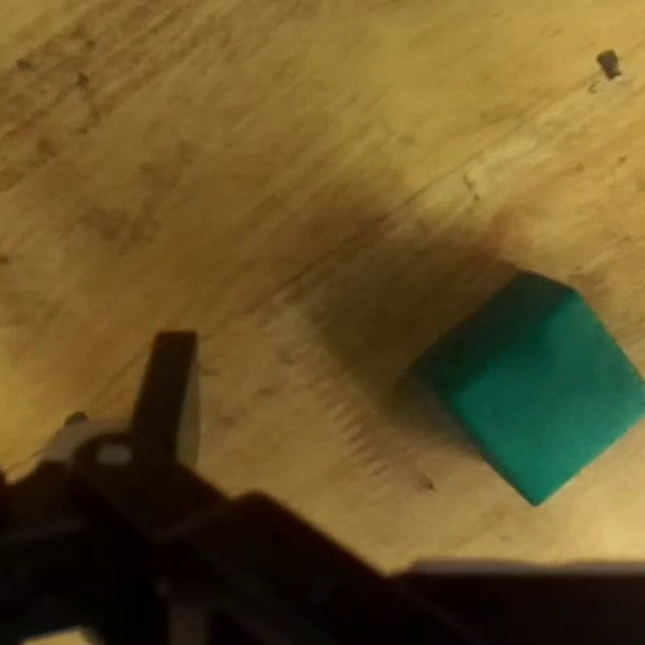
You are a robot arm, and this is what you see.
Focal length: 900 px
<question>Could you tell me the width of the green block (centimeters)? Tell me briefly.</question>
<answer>Approximately 3.5 centimeters.</answer>
